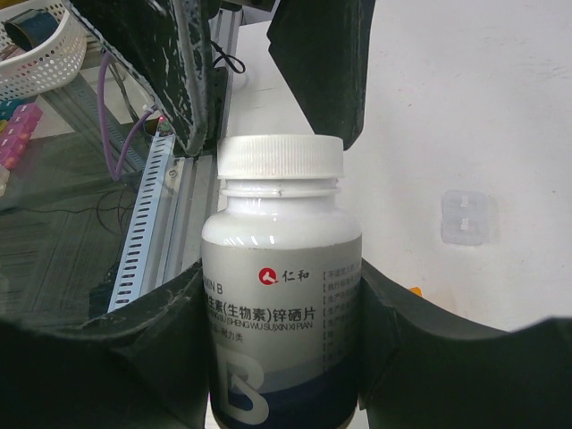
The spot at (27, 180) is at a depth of 575 mm.
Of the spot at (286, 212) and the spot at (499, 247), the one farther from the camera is the spot at (499, 247).
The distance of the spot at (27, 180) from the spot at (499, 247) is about 697 mm.
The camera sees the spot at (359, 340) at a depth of 113 mm.
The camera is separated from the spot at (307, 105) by 139 mm.
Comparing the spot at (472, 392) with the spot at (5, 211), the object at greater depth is the spot at (5, 211).
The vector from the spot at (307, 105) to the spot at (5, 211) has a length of 610 mm.
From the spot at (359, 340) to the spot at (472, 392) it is 61 mm.
